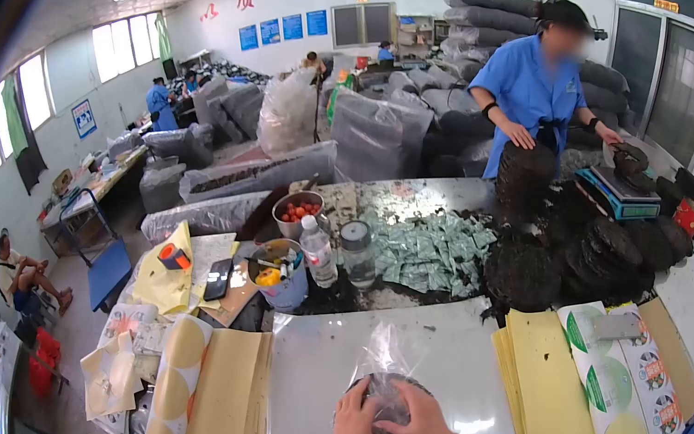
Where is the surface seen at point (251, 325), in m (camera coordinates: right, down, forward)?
(-0.254, 0.264, 0.661)

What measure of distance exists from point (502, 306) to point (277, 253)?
596mm

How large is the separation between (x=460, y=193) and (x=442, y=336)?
0.598 metres

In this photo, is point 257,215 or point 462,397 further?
point 257,215

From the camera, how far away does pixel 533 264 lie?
0.608 metres

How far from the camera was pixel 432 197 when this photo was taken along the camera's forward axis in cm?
99.7

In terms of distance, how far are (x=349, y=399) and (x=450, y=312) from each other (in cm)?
33.8

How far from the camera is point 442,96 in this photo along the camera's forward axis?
6.125ft

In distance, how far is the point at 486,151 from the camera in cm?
160.4

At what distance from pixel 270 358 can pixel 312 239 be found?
0.294 metres

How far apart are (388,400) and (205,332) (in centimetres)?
46.1

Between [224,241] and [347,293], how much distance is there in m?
0.465

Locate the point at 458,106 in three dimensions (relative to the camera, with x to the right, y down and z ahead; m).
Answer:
(0.686, -0.735, 1.640)

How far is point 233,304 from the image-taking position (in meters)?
0.690

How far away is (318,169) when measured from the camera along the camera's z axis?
1.080 m

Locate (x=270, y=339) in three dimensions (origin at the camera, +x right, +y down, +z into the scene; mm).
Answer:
(-190, 280, 610)

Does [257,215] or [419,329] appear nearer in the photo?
[419,329]

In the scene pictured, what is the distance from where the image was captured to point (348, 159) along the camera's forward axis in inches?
74.43

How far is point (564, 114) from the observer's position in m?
0.861

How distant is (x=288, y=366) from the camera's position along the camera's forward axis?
0.559 meters
